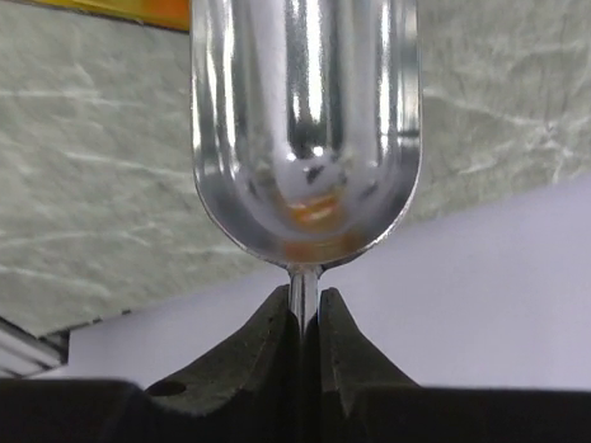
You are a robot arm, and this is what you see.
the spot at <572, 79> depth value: 33.5 centimeters
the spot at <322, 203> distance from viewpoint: 12.1 centimeters
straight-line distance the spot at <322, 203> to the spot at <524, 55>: 25.3 centimeters
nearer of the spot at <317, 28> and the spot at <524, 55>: The spot at <317, 28>
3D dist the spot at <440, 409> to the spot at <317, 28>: 10.1 centimeters
